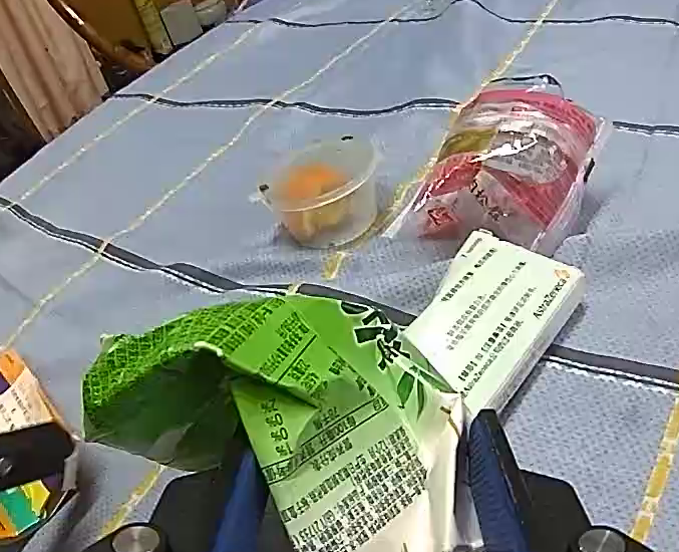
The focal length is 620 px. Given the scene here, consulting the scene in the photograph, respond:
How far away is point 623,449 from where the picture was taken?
162 mm

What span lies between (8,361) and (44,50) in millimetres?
1821

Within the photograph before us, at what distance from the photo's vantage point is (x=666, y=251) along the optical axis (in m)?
0.214

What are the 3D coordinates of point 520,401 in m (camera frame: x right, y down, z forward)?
(0.057, 0.040, 0.186)

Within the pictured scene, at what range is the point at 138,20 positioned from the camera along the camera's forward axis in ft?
6.505

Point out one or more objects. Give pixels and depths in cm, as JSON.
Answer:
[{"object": "red wrapper", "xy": [511, 171], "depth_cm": 21.8}, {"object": "white box", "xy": [500, 331], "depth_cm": 18.6}]

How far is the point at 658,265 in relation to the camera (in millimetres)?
210

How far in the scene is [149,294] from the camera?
0.293 meters

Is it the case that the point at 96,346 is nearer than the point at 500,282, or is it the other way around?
the point at 500,282

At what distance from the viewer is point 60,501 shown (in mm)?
207

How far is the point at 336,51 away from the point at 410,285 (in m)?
0.307

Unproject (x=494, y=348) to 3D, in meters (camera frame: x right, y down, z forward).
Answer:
(0.047, 0.022, 0.183)

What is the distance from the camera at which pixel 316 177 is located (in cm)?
27.9

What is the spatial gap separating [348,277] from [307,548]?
0.160 meters

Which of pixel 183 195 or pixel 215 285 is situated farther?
pixel 183 195

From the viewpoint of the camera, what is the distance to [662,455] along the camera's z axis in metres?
0.155

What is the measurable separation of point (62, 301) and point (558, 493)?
29.5 cm

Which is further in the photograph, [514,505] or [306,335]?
[306,335]
